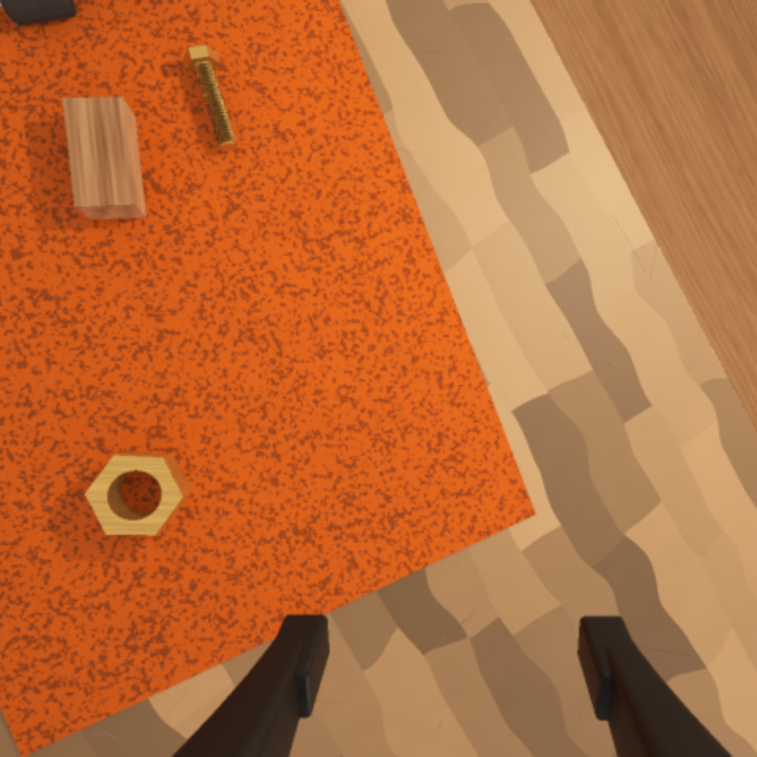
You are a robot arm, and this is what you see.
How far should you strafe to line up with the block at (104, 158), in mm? Best guess: 175mm left.
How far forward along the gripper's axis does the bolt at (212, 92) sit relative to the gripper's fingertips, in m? 0.233m forward.
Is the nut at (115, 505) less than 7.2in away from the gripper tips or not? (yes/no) No
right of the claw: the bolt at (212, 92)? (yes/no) No
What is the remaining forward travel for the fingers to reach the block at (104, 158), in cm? That'd be 20.2cm.
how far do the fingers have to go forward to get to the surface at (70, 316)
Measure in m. Looks like 0.194m.
